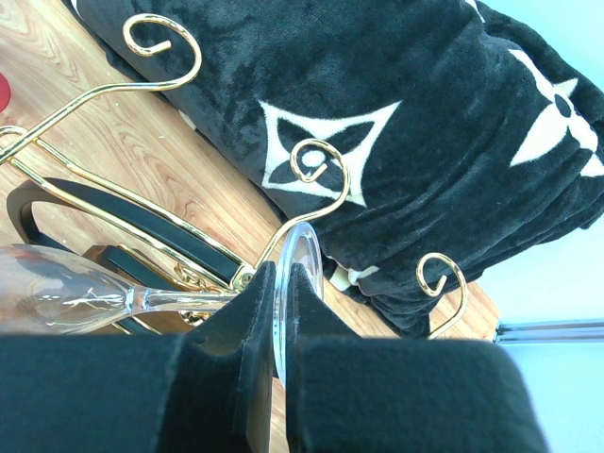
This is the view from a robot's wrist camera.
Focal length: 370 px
the spot at [159, 200] camera distance:
45 cm
distance the spot at [159, 200] to the spot at [589, 283]:
70 cm
measured depth of the spot at [589, 283]:
62 cm
estimated 3D distance, the spot at [599, 241] to the spot at [138, 75]:
71 cm
